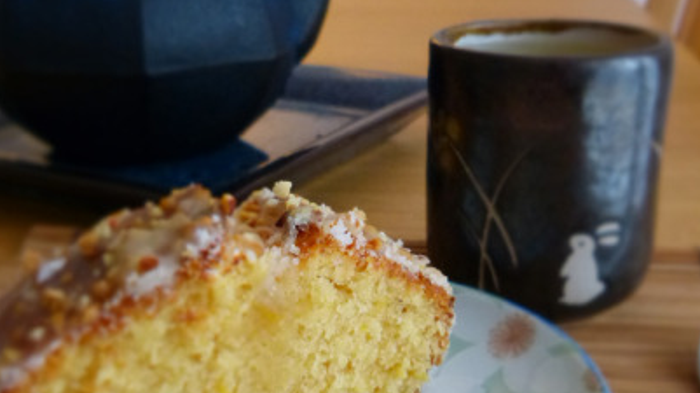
Query: Tell me how far into the scene the ceramic tea cup sits, measured from the camera. (Unit: millimeters) A rough figure will do.
Result: 329 mm.
Query: Need depth of point (426, 177) from the camera. (Unit: millimeters) A rough figure will do.
Result: 292 mm.
Query: Find the real distance, not the image one, between point (411, 233) and the ceramic tea cup at (547, 159). (Unit: millimeters) A rough figure will do.
Result: 65 mm.
Query: Estimate the distance between the camera and point (365, 102). (Unit: millimeters) A rough figure will do.
Result: 270 mm.
Query: From the camera, how far is point (692, 311)? (Unit: millimeters) A rough figure will do.
Result: 407 mm.
Query: Estimate, in the real 3D scene, the distance from point (365, 102) to point (426, 177). (Unit: millimeters) A rough figure will do.
Result: 32 mm.
Query: Checking: how far is point (411, 233) from my camera right now? (Unit: millimeters) A rough figure will do.
Result: 285 mm.
